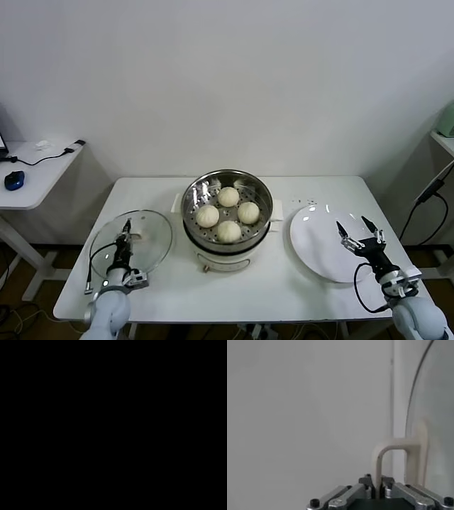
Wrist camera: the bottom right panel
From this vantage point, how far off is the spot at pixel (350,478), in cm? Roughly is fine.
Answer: 58cm
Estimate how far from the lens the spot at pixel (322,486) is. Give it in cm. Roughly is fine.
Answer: 59cm
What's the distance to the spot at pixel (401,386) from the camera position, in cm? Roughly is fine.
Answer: 42cm
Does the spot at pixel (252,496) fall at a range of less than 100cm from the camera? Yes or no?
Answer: yes
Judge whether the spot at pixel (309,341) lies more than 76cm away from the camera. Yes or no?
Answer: no
